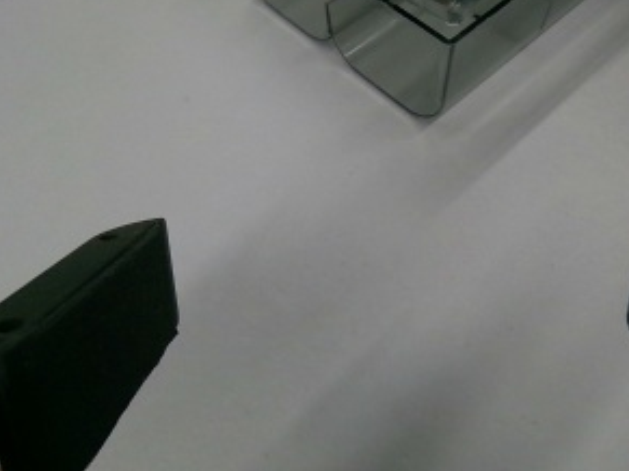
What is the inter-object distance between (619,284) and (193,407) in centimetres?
13.9

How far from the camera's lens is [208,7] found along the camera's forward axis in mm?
227

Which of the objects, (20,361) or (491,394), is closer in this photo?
(20,361)

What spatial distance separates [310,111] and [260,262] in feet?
0.221

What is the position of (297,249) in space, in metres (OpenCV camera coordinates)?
(-0.005, 0.005, 0.164)

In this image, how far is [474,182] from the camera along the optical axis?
0.544 ft

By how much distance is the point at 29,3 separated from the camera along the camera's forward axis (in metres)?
0.244

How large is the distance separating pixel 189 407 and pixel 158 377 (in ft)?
0.046

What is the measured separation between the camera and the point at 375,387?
140 millimetres

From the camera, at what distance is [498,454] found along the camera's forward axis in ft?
0.415

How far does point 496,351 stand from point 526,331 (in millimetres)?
12

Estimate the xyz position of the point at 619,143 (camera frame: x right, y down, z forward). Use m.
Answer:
(0.115, -0.035, 0.164)

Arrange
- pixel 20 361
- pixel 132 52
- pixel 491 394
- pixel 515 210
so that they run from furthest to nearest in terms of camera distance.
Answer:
pixel 132 52 → pixel 515 210 → pixel 491 394 → pixel 20 361

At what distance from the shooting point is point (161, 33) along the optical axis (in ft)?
0.731

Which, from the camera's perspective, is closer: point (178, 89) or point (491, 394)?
point (491, 394)

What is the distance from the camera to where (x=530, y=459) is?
125mm

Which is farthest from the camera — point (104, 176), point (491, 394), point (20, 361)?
point (104, 176)

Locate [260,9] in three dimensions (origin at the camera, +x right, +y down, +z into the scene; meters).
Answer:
(-0.025, -0.106, 0.223)

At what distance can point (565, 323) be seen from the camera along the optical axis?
0.139m

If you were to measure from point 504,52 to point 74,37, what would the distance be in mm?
195

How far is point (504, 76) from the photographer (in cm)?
18.6

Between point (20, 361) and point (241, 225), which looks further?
point (241, 225)
